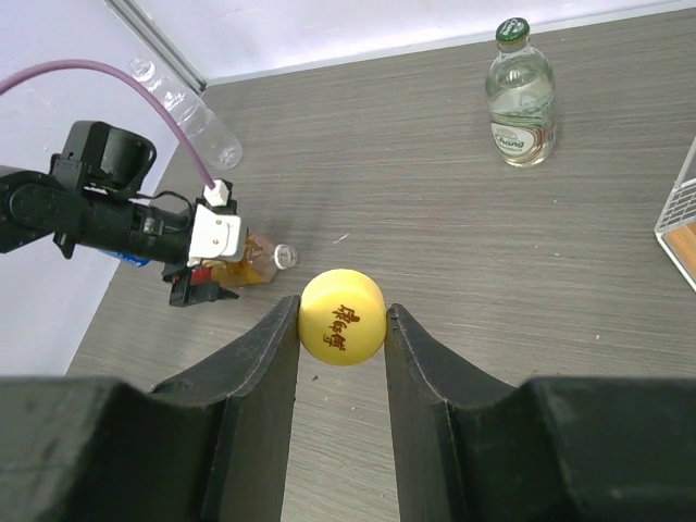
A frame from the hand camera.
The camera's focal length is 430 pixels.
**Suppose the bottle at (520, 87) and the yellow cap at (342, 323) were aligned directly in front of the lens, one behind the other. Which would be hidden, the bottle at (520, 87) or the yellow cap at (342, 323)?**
The bottle.

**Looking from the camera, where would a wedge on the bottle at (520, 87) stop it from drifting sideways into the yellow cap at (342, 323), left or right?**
Left.

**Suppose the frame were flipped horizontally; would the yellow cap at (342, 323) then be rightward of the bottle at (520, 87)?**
Yes.

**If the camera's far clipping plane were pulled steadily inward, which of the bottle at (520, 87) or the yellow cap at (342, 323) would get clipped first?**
The bottle.

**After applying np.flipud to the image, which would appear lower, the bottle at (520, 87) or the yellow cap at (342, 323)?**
The bottle.

